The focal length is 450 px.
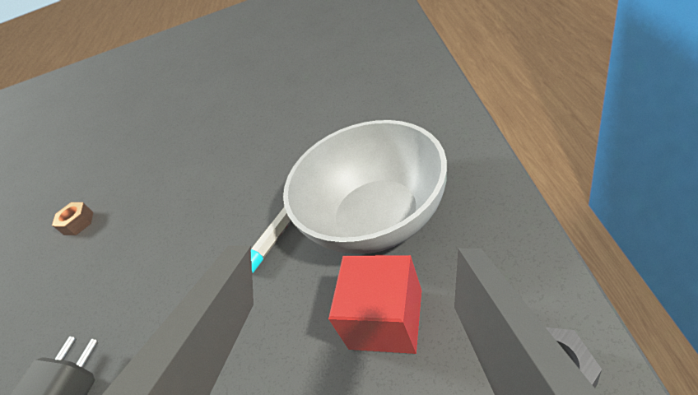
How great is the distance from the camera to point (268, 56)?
1.657ft

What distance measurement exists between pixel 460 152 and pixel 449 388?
0.16 m

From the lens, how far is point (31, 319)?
32.3cm

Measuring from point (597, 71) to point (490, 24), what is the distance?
0.53 m

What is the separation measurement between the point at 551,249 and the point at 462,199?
0.205 ft

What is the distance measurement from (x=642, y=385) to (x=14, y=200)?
1.753 ft

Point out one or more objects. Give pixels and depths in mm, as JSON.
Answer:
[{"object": "bowl", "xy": [366, 186], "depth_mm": 312}, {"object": "cube", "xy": [377, 304], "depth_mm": 210}, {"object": "nut", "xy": [72, 222], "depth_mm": 371}, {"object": "plug", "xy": [58, 374], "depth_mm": 250}]

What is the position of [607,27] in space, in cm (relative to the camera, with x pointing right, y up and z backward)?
(91.0, 59.7, -156.6)

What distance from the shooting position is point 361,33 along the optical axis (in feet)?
1.57

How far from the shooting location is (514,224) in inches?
10.30

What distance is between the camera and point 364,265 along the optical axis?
8.94 inches

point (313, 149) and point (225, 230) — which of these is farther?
point (225, 230)

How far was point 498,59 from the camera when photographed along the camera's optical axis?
1.62 m

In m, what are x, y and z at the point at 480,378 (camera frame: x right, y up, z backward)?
(0.062, -0.085, -0.209)

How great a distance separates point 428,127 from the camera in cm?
34.3

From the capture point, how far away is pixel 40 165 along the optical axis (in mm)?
483

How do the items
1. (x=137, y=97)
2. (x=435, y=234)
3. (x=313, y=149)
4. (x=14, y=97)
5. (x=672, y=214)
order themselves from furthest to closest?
(x=672, y=214), (x=14, y=97), (x=137, y=97), (x=313, y=149), (x=435, y=234)

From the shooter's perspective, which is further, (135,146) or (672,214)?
(672,214)
